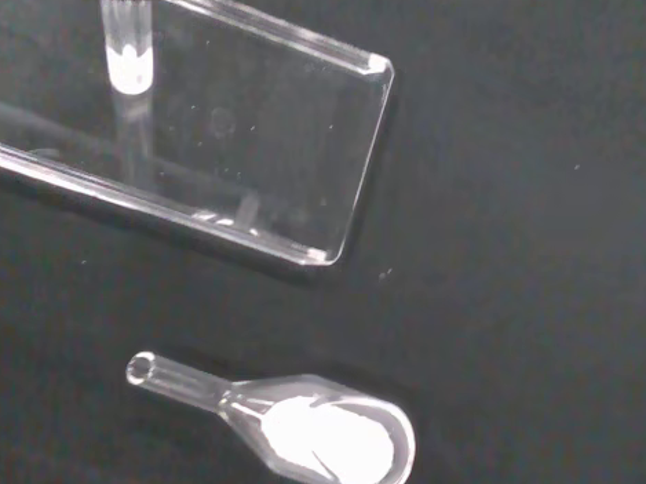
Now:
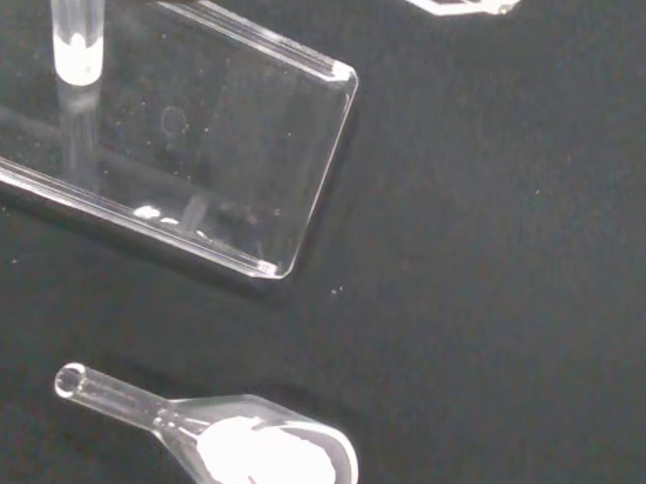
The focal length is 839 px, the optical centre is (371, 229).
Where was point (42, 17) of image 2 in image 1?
[95, 32]
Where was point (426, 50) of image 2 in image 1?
[458, 38]
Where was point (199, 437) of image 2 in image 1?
[262, 417]
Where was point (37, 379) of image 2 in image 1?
[111, 369]
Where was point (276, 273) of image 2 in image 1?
[325, 260]
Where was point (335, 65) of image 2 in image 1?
[371, 58]
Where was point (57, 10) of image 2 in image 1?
[108, 23]
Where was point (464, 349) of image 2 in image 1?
[513, 324]
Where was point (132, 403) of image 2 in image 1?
[199, 387]
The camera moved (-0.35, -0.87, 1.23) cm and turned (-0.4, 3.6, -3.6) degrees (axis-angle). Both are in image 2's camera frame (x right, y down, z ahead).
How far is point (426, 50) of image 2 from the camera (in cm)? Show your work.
Match in image 1: (458, 38)
Lens distortion: small
Corrected for the turn = (458, 38) rotated by (0.4, -3.6, 3.6) degrees = (417, 37)
Shift in y = 37 - 50 = -13 px
Pixels from centre = 37 - 229 = -192 px
Depth = (focal length * move down - pixels from centre * move ahead) / shift = (839 * (-0.87) - (-192) * 1.23) / (-13) = (-729.93 - (-236.16)) / (-13) = -493.77 / (-13) = 38.0 cm
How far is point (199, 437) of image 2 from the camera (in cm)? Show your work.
Match in image 1: (262, 417)
Lens distortion: small
Corrected for the turn = (262, 417) rotated by (0.4, -3.6, 3.6) degrees = (197, 404)
Shift in y = 404 - 437 = -33 px
Pixels from centre = 404 - 229 = 175 px
Depth = (focal length * move down - pixels from centre * move ahead) / shift = (839 * (-0.87) - 175 * 1.23) / (-33) = (-729.93 - 215.25) / (-33) = -945.18 / (-33) = 28.6 cm
